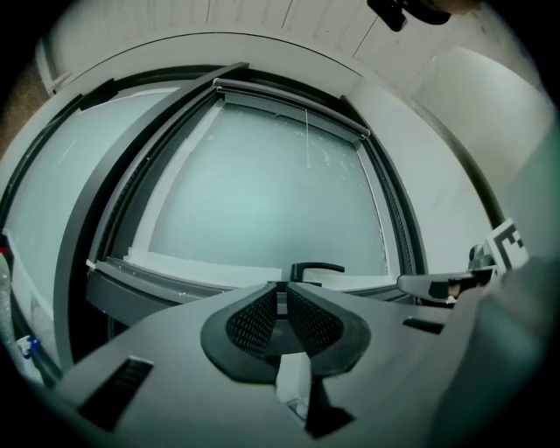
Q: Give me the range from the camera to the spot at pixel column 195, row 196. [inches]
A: About 11.6 in
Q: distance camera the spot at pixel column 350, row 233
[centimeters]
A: About 38.1 cm
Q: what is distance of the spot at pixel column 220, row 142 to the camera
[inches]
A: About 14.9 in
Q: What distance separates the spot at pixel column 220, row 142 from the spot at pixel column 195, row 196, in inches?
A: About 8.6 in
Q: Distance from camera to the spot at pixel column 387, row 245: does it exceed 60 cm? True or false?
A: False
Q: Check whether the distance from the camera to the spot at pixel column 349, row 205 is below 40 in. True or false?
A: True
